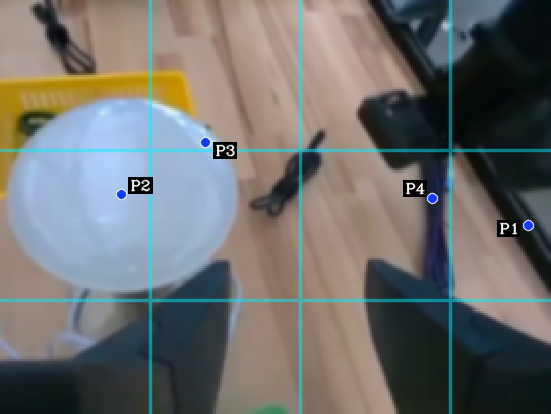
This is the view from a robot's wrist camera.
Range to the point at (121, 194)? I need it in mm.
163
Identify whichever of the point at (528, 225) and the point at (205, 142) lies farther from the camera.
point at (528, 225)
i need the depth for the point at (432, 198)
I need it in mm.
423
